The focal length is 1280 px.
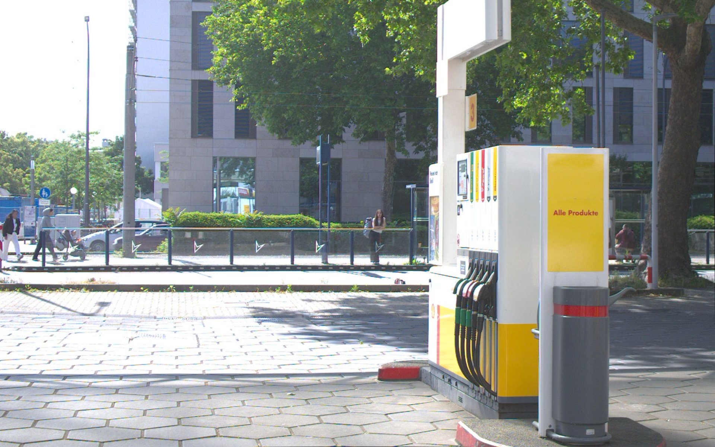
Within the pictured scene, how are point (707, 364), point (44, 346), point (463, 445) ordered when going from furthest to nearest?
point (44, 346), point (707, 364), point (463, 445)

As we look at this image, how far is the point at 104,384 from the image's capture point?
11.2 metres

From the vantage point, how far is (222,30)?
242 ft

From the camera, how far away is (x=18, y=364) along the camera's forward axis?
12777mm

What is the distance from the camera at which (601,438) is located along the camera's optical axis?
742cm

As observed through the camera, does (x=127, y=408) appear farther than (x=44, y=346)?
No

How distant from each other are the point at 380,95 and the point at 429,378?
46.7m

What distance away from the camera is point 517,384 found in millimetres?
8522

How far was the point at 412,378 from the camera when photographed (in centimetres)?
1140

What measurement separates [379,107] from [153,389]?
47304 millimetres

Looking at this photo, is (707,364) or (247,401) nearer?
(247,401)

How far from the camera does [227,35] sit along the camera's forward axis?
59864 millimetres

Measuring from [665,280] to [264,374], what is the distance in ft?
47.4

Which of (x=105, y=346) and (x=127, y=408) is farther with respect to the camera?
(x=105, y=346)

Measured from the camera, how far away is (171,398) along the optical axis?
1041cm

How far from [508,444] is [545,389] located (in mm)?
906

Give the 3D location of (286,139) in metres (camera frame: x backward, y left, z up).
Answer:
(-74.08, 3.96, 4.61)

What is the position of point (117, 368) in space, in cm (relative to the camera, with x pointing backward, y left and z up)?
(-1235, 230, -144)

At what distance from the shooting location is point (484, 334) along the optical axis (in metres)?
8.87

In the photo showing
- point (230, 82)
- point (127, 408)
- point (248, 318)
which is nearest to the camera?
point (127, 408)

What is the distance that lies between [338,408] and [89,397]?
6.82 feet

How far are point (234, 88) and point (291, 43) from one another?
14103mm

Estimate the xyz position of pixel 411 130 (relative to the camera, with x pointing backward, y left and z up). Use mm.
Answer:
(-60739, -2682, 4160)
